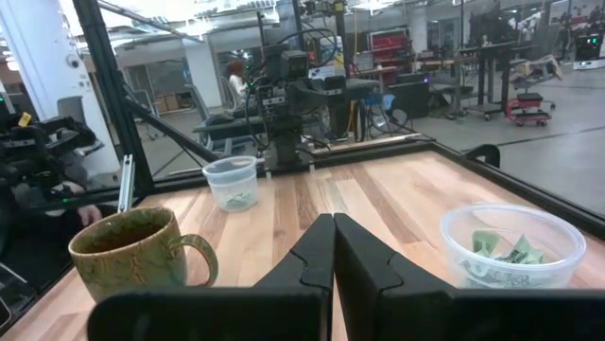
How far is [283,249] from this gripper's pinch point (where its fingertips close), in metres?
0.354

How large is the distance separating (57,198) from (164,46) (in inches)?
168.15

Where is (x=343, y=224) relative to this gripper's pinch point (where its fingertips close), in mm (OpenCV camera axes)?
(2, -2, -13)

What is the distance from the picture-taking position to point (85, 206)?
71.7cm

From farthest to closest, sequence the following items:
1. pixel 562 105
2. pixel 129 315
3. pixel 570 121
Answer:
pixel 562 105
pixel 570 121
pixel 129 315

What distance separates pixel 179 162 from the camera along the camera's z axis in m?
3.575

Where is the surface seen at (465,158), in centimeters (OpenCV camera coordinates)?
(34.0, -2.7, 64.3)

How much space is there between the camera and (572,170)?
242.3 centimetres

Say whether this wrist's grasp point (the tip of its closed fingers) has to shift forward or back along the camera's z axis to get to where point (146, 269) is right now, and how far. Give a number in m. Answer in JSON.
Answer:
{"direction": "forward", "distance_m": 0.190}

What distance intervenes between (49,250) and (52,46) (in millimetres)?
3625

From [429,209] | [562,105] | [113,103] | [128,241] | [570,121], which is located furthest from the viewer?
[562,105]

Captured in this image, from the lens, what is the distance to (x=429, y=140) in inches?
31.22

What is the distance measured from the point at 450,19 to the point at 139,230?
5.082 metres

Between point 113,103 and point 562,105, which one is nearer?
point 113,103

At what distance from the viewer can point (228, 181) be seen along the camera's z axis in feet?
1.881

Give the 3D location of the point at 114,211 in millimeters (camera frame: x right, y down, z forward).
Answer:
(-436, 92, 703)

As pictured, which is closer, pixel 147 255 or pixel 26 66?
pixel 147 255

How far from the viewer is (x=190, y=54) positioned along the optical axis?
437.2cm

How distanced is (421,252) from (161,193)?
2.035 feet

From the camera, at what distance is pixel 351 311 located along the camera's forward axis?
8.0cm

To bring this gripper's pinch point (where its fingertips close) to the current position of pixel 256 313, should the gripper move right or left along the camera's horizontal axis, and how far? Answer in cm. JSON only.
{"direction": "left", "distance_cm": 1.6}

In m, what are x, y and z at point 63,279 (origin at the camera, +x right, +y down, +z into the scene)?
(-0.358, 0.161, 0.453)

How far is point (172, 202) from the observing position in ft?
2.253

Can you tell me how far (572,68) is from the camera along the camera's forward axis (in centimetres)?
435.1

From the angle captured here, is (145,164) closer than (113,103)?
No

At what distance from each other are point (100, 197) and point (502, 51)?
492.6cm

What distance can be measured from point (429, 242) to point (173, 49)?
4836 mm
